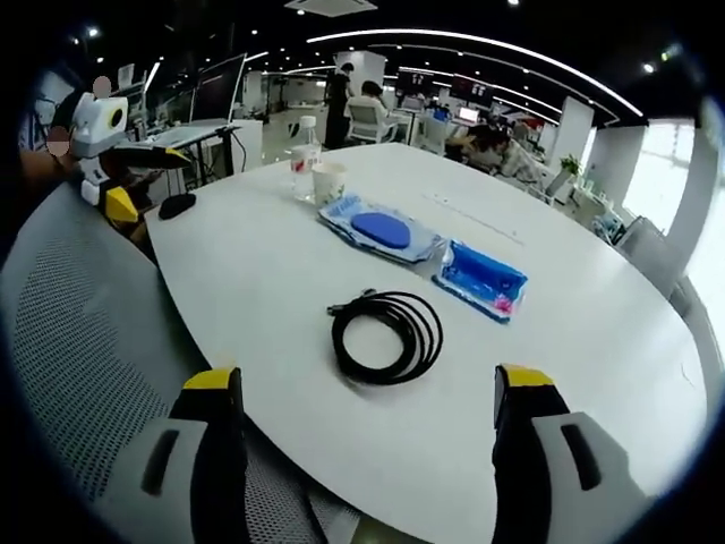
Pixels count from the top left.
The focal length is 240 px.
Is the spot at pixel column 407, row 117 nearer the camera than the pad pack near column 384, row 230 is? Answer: no
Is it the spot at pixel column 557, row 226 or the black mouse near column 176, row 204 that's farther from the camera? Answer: the spot at pixel column 557, row 226
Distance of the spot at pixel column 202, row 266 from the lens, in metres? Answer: 0.296 m
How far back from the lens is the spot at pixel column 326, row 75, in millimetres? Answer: 4321 mm
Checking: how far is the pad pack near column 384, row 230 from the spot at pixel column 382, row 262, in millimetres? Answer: 72 mm
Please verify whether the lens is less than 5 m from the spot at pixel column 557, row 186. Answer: yes
